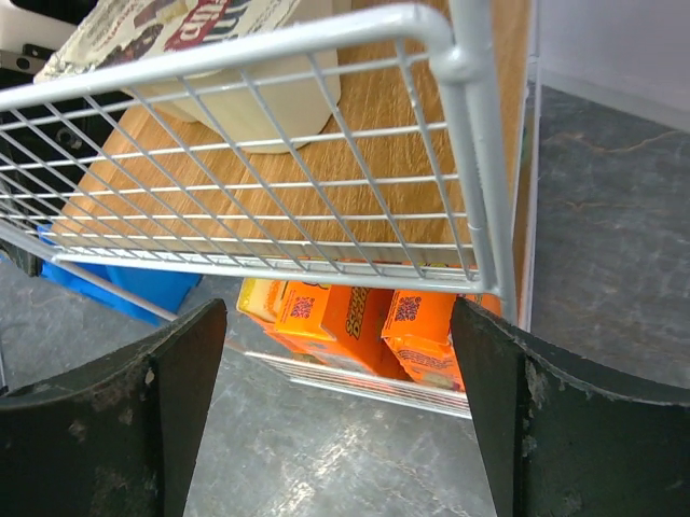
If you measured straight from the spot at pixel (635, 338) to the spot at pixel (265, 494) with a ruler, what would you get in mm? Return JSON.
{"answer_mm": 313}
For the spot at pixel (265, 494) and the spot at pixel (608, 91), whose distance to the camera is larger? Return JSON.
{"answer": "spot at pixel (608, 91)"}
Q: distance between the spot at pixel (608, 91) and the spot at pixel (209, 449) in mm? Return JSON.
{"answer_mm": 514}
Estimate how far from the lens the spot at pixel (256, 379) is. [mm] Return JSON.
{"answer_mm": 405}
